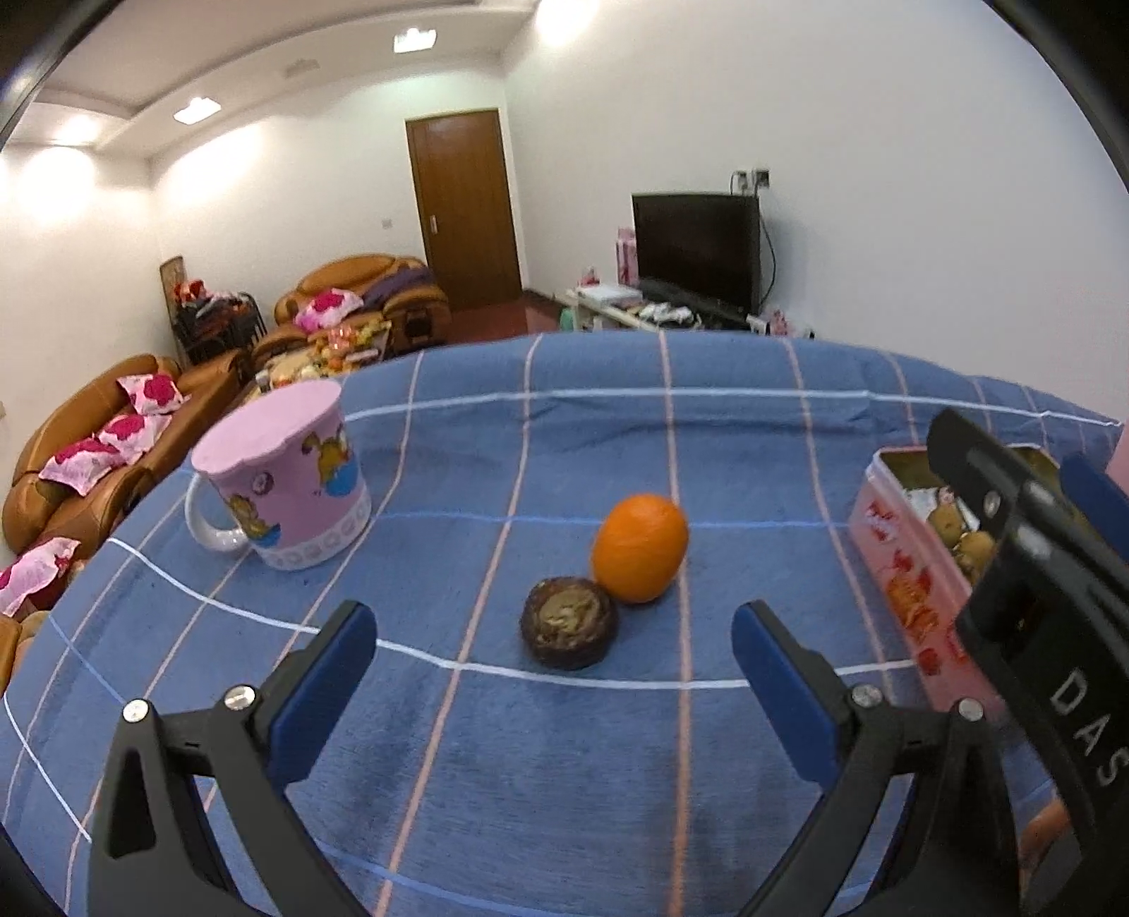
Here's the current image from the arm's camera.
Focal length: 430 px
(1) Which side of the image centre is crowded by the pink tin at 909,585, right or left?
Solution: right
(2) A point one quarter of the way from the dark brown fruit at 569,622 toward the pink cartoon mug lies on which side of the dark brown fruit at 569,622, right or left?
Solution: left
(3) If a laser pointer held at the dark brown fruit at 569,622 put its dot on the pink cartoon mug, in which direction across the image was it shining, left or right?
Solution: left
